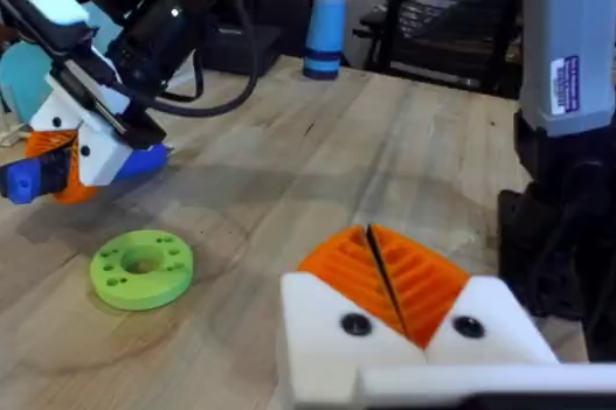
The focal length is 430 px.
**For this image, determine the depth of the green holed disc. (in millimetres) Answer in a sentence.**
From the look of it, the green holed disc is 406 millimeters from the camera.

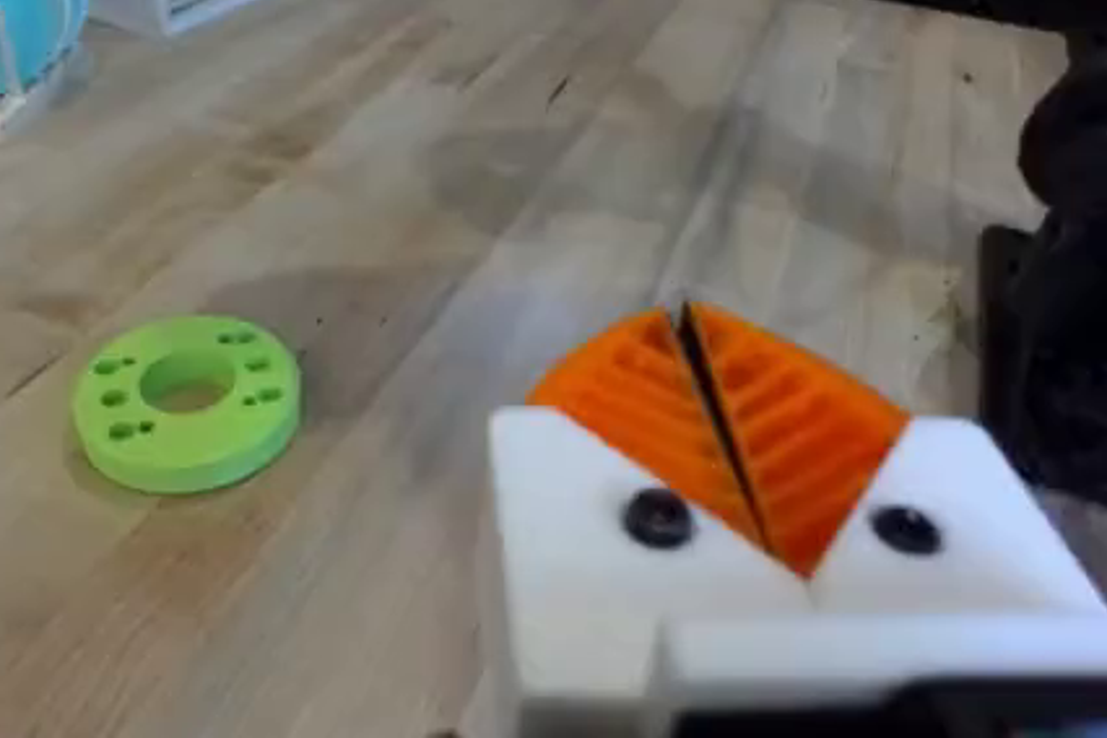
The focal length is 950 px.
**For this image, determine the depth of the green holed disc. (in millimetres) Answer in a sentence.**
From the look of it, the green holed disc is 408 millimeters from the camera.

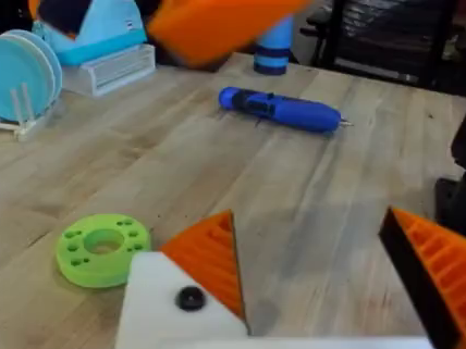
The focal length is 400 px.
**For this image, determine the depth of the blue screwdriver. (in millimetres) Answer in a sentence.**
From the look of it, the blue screwdriver is 641 millimeters from the camera.

